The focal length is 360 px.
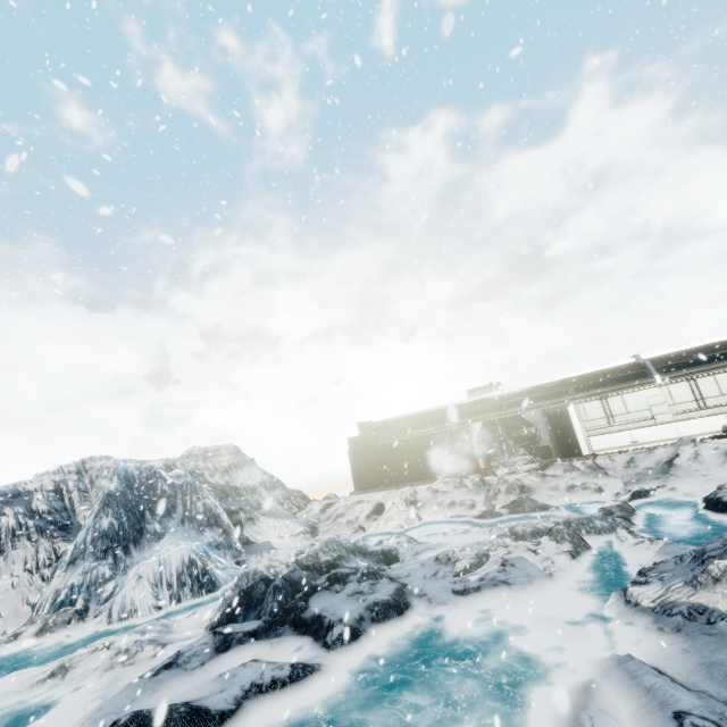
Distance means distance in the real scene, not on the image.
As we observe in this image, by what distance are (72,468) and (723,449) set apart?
2926 centimetres

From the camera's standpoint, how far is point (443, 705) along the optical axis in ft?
16.2

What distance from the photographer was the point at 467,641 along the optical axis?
6250 mm

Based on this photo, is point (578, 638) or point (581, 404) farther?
point (581, 404)

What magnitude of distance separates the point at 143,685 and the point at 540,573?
25.6 feet

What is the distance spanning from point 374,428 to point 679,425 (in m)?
17.5

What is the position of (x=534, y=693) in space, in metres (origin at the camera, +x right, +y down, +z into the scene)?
(2.24, 4.32, 4.76)

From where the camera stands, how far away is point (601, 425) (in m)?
18.4

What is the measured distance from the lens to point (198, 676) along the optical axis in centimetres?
642

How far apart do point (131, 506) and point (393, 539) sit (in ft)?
38.7

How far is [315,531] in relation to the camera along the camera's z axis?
17.7m

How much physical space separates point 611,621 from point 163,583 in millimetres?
11801

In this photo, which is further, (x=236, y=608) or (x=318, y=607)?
(x=236, y=608)

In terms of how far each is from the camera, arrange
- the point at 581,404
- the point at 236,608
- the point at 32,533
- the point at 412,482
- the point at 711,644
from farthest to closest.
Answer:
the point at 412,482 → the point at 581,404 → the point at 32,533 → the point at 236,608 → the point at 711,644

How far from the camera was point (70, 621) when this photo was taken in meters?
10.7

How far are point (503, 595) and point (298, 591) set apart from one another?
4441 mm

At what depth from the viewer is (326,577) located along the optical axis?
28.9 ft

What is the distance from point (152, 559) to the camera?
12039 mm

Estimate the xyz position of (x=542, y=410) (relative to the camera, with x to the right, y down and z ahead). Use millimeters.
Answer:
(9713, 2559, 19734)

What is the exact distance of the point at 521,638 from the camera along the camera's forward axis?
5.88 meters

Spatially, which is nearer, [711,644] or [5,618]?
[711,644]

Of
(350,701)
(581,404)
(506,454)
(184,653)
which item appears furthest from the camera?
(506,454)

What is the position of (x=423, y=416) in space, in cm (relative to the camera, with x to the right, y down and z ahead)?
(421, 373, 2569)
